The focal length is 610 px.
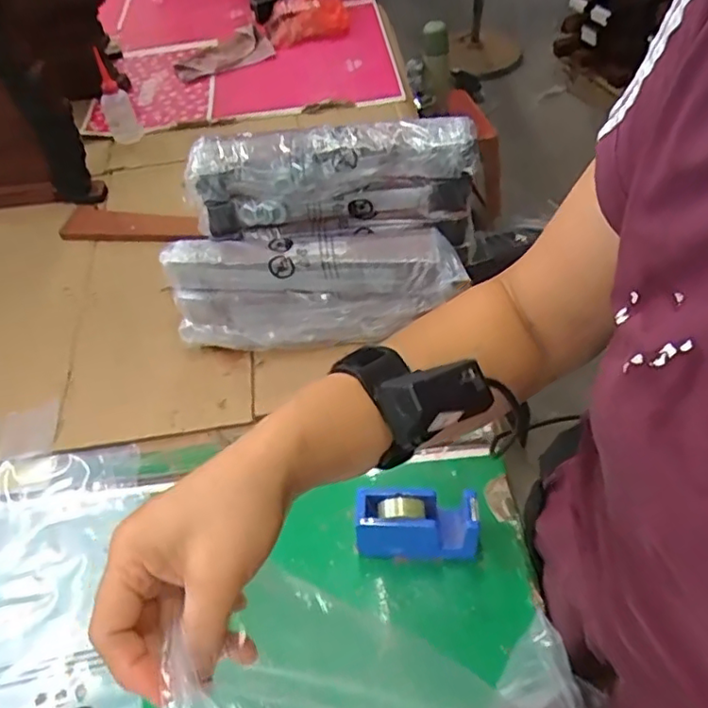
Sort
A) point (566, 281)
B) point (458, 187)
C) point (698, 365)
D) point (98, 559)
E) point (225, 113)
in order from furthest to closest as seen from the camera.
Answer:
point (225, 113)
point (458, 187)
point (98, 559)
point (566, 281)
point (698, 365)

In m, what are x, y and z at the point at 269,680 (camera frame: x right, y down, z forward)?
(-0.043, 0.166, 0.309)

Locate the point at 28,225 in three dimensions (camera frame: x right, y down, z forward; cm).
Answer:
(-58.3, -23.1, 108.9)

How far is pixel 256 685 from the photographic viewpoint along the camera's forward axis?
304mm

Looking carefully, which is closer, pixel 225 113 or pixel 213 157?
pixel 213 157

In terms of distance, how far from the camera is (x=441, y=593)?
2.165ft

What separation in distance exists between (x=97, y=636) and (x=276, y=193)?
615mm

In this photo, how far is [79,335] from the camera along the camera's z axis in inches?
37.37

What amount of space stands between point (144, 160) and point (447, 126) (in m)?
0.693

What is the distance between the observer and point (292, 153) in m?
0.770

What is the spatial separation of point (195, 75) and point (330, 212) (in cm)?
78.5

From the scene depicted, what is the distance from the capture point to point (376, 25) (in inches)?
60.70

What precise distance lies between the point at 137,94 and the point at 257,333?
77.5 centimetres

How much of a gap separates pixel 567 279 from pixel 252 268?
0.484m

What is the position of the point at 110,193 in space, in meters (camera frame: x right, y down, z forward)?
(-0.459, -0.302, 1.146)

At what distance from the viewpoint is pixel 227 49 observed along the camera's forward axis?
57.90 inches

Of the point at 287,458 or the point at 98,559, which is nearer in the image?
the point at 287,458

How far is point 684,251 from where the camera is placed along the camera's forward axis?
261 millimetres

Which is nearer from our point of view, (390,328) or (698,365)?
(698,365)

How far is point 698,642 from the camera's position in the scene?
0.980 ft

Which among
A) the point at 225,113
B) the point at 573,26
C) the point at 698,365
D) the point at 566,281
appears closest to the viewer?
the point at 698,365

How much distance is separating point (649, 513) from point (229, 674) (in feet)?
0.732

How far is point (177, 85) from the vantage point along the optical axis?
4.509ft
